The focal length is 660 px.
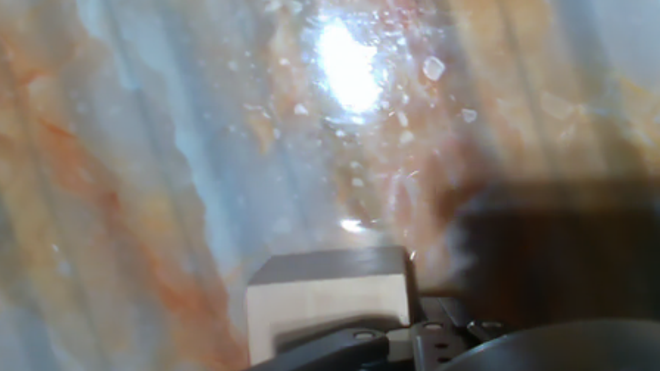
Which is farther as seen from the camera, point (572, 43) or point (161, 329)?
point (161, 329)

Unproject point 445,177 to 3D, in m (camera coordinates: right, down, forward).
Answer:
(0.042, -0.003, 0.239)

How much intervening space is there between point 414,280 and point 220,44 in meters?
0.11

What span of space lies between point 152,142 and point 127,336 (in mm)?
75

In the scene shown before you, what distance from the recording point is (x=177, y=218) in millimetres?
251

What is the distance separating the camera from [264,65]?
0.795 feet

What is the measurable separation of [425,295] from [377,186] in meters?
0.04

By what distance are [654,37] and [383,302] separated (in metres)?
0.13

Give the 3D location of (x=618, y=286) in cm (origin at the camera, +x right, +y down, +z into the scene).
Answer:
(10.1, 3.5, 23.7)

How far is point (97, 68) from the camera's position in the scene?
0.25 metres

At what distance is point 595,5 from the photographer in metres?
0.23

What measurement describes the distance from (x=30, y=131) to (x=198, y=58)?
71mm

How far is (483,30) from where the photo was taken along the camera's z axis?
0.23m

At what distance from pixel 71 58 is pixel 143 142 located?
1.65 inches

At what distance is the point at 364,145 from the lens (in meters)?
0.24

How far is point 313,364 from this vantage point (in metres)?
0.14

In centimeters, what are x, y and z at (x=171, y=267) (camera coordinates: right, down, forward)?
(-6.0, 3.1, 25.2)

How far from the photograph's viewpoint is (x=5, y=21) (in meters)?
0.25

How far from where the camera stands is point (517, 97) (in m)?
0.23
